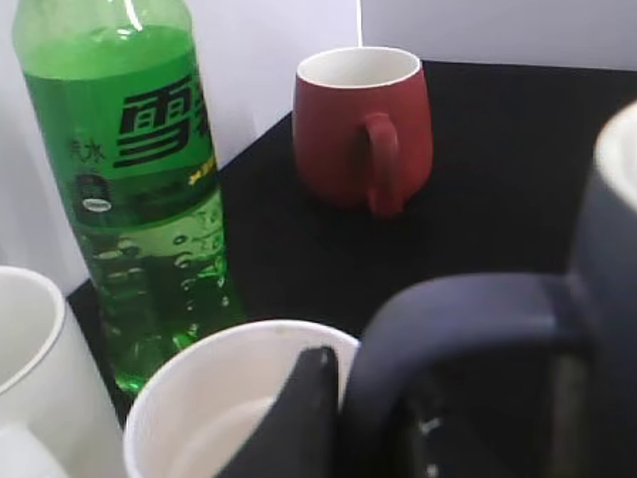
Work out how far the red-brown mug at 364,130 is from the camera's viewpoint. In centimeters, please. Roughly is fine.
That's 41 cm.
Is the green soda bottle at 131,179 set back farther from the camera than the spot at 310,430?
Yes.
The spot at 39,23 and the spot at 238,178: which one is nearer to the camera?
I'd say the spot at 39,23.
